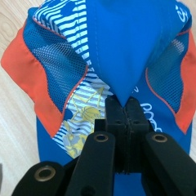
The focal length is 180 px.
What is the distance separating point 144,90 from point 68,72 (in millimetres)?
61

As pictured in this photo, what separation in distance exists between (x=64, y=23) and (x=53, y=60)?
0.113 ft

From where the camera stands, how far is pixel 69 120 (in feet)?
0.466

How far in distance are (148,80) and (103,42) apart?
0.166 feet

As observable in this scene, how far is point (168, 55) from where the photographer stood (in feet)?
0.471

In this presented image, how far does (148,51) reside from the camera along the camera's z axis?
10.9 centimetres

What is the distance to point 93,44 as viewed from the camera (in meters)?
0.109

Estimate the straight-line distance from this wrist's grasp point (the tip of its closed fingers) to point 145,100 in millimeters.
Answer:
38

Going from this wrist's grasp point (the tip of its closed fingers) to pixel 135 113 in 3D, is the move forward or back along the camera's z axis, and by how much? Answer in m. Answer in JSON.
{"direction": "back", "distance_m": 0.020}

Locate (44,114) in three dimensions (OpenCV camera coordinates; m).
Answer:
(-0.046, 0.015, 0.156)

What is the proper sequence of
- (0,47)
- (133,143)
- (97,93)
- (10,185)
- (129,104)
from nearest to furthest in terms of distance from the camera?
(133,143) → (129,104) → (97,93) → (10,185) → (0,47)

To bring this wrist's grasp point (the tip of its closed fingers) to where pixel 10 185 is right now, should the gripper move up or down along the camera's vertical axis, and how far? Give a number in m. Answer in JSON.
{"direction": "down", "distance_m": 0.100}

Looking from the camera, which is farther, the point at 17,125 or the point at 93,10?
the point at 17,125

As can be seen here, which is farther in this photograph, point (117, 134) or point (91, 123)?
point (91, 123)

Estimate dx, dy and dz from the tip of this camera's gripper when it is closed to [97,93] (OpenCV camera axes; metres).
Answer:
(-0.013, -0.012, 0.017)

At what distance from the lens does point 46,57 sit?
13.9 centimetres

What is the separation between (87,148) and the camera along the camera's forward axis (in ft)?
0.221

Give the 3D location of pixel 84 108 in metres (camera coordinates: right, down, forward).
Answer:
(-0.010, 0.008, 0.134)

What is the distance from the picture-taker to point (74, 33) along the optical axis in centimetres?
11.0

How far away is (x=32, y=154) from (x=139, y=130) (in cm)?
18.2

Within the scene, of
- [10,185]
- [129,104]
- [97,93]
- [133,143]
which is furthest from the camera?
[10,185]

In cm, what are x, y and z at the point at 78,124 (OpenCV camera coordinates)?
(-1.5, 2.1, 14.0)

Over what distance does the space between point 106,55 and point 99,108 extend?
0.130 ft

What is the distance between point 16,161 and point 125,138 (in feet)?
0.624

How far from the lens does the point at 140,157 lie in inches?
3.23

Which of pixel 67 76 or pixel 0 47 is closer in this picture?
pixel 67 76

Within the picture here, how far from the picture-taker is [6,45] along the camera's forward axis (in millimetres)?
242
